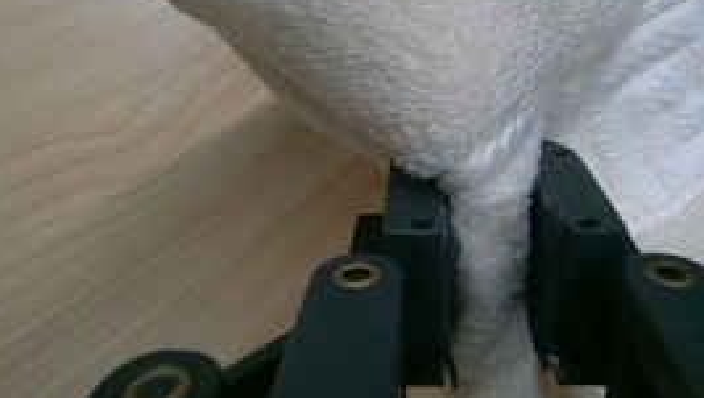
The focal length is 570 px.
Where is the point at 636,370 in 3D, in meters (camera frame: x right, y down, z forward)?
(0.034, 0.021, 0.067)

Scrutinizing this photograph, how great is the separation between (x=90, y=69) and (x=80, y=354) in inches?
4.79

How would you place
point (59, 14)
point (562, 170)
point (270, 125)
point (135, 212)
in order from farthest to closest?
1. point (59, 14)
2. point (270, 125)
3. point (135, 212)
4. point (562, 170)

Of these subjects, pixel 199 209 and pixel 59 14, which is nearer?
pixel 199 209

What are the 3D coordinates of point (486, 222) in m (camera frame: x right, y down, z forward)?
(0.020, 0.004, 0.086)

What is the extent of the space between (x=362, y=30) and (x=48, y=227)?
0.562 feet

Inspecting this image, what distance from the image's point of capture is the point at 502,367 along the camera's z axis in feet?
0.30

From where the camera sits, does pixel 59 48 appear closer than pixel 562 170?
No

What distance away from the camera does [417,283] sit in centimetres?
7.6

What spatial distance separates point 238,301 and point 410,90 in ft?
0.45

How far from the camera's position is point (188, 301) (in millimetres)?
198

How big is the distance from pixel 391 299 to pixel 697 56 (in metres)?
0.09

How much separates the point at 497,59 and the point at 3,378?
0.562 ft

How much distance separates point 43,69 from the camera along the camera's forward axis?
0.25 meters

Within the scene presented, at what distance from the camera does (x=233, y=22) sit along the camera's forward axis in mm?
77

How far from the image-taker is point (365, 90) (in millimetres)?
79

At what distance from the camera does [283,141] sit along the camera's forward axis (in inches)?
9.44

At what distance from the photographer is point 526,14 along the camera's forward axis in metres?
0.08

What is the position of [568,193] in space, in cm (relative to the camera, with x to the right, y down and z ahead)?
(3.1, -0.1, 8.0)

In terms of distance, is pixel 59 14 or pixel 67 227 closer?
pixel 67 227

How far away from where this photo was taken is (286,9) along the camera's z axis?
0.07m

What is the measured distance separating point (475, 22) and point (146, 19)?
0.749 feet

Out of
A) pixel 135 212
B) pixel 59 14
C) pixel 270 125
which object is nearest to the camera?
pixel 135 212
